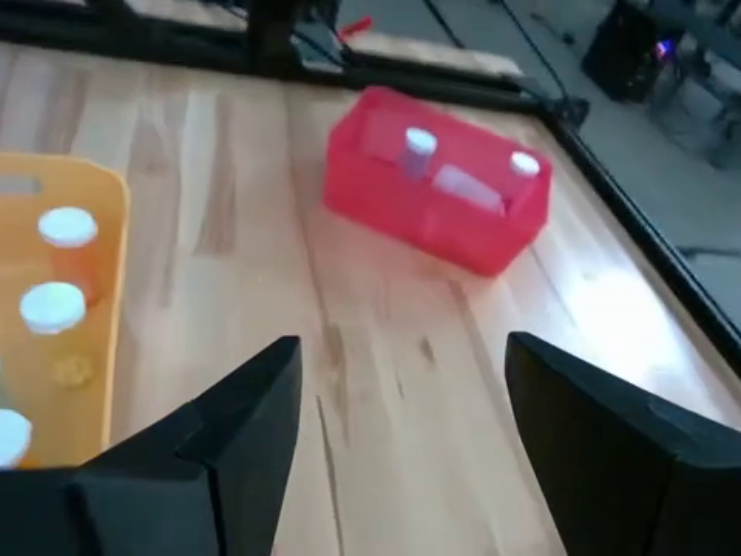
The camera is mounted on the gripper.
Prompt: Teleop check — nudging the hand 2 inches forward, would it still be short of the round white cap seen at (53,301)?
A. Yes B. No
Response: A

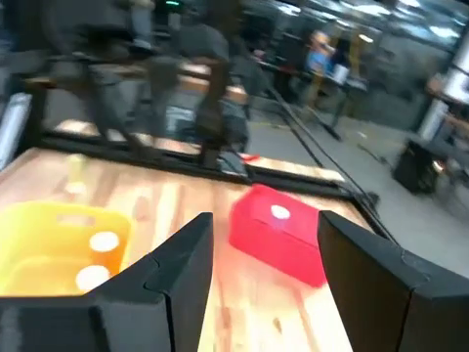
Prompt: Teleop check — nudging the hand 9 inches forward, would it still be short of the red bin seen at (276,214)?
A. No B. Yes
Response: B

